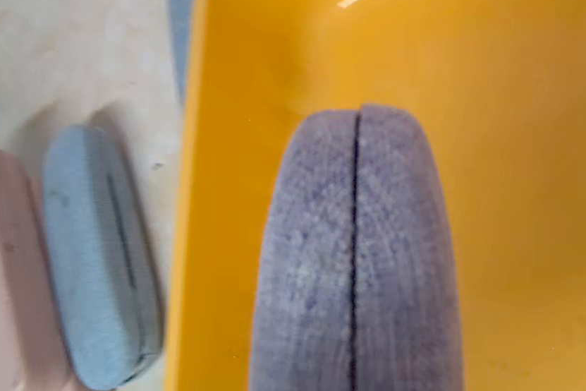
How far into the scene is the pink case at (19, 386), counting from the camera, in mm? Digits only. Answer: 268
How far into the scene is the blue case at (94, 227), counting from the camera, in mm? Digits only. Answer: 283
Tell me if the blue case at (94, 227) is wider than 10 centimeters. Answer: no
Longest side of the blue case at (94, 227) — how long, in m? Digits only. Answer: 0.155
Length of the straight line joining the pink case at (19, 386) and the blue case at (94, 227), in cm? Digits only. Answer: 9.2
